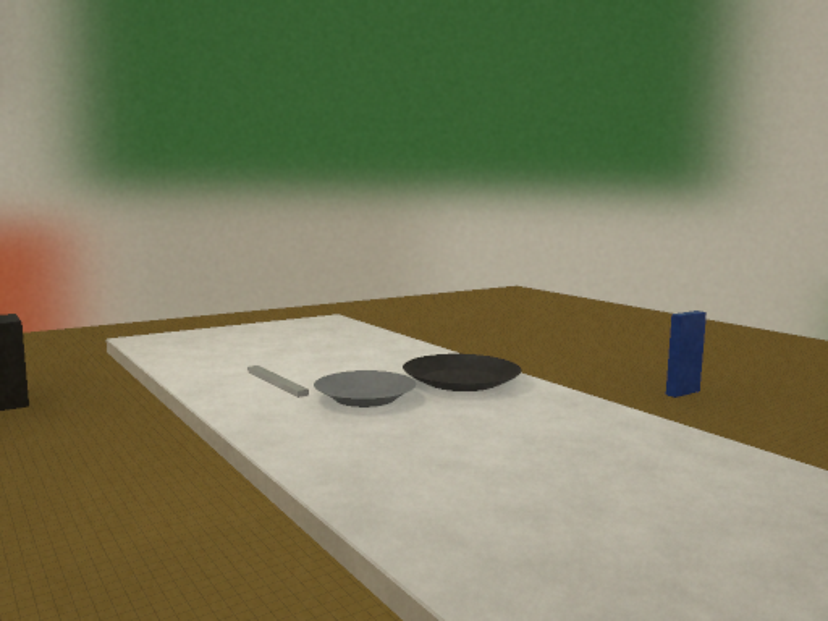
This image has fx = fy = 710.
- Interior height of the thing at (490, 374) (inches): 0.8
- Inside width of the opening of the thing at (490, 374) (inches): 7.4
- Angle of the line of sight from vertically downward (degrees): 80
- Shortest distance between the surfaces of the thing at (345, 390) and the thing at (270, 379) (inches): 0.6
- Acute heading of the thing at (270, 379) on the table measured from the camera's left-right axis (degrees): 53
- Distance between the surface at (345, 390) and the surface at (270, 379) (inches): 5.0
